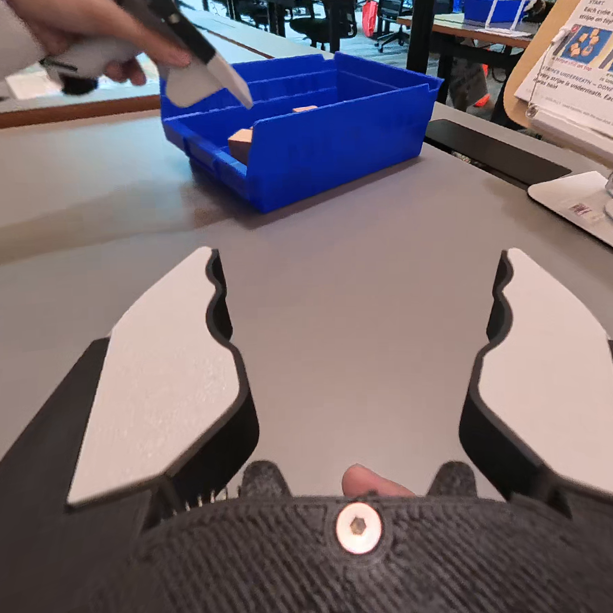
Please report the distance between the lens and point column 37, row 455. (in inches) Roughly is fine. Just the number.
3
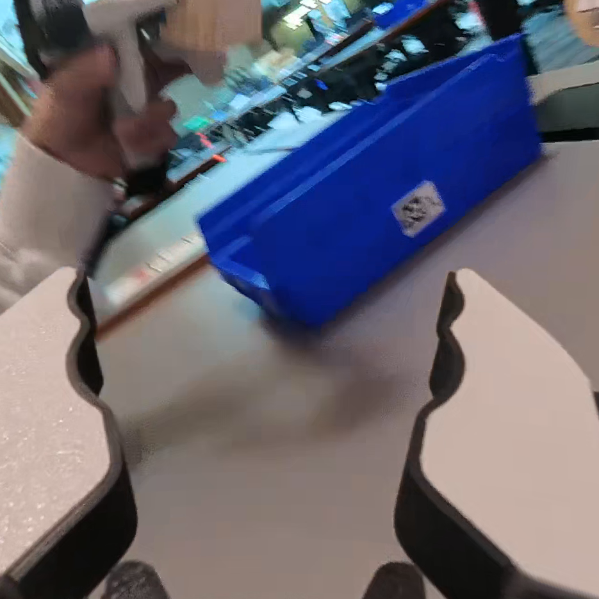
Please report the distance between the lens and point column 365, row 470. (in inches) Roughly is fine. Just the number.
10
